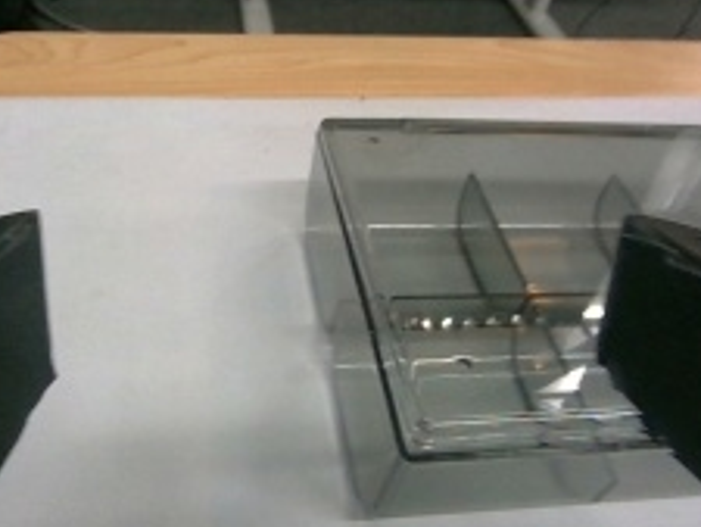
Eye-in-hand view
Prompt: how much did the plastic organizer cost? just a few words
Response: can't tell from the photo

Prompt: What is the distance between the camera and the box seen at [565, 319]? A rough figure will do. Say it as you would aloud.
Response: ten inches

Prompt: Estimate depth: the surface at [478, 169]. A rough figure will do. Say it as you would aloud.
Response: ten inches

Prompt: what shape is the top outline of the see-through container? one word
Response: rectangular

Prompt: How far away does the surface at [646, 82] sit from the point where this was shot? A rough figure will do. Say it as you would aloud.
Response: seventeen inches

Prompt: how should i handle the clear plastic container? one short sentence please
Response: grip it gently by its sides so the plastic doesn't crack.

Prompt: Give me the direct distance from the box seen at [565, 319] to the surface at [297, 126]. A rough figure will do. Say it as you would aloud.
Response: five inches

